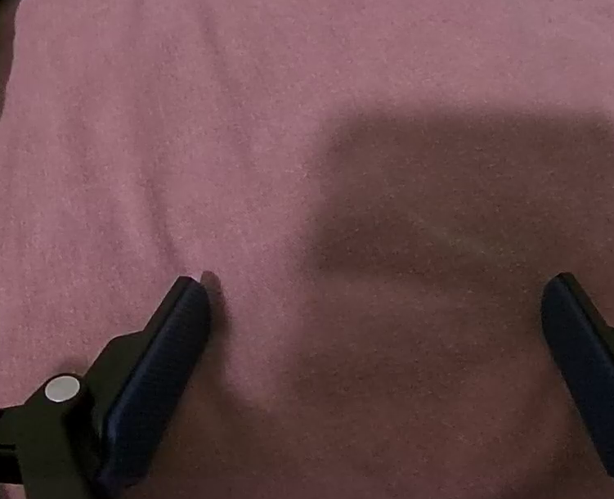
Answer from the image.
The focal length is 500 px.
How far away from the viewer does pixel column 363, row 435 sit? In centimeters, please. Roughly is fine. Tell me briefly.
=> In this image, the depth of pixel column 363, row 435 is roughly 10 cm.
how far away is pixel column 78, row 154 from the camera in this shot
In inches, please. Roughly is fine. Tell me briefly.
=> Pixel column 78, row 154 has a depth from the camera of 5 in.
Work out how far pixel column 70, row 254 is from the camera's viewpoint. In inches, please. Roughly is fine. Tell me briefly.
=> The camera is separated from pixel column 70, row 254 by 5 in.
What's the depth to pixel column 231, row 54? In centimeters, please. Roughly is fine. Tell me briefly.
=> The z-distance from the camera to pixel column 231, row 54 is 15 cm.
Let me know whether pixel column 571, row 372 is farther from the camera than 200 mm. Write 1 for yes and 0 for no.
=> 0
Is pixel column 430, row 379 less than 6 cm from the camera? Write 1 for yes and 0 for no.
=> 0
